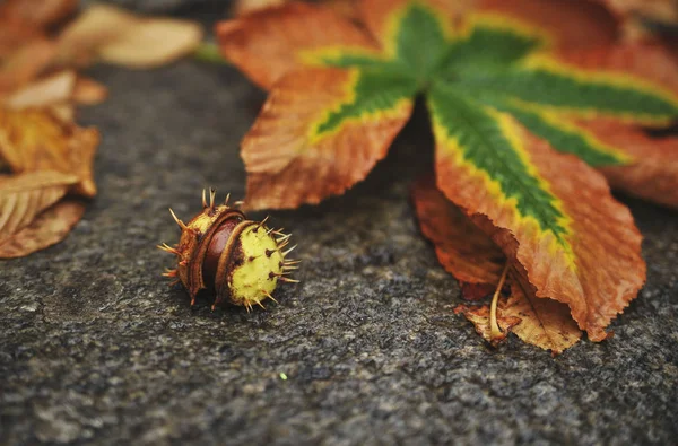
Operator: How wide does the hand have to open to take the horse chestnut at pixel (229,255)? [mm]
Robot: 40 mm wide.
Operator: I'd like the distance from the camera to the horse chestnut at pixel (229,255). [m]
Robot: Approximately 0.345 m.
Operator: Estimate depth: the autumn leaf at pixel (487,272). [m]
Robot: Around 0.384 m.
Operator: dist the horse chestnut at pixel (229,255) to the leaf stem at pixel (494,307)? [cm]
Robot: Roughly 10.4 cm.
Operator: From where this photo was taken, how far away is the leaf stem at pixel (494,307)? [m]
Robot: Close to 0.366 m.
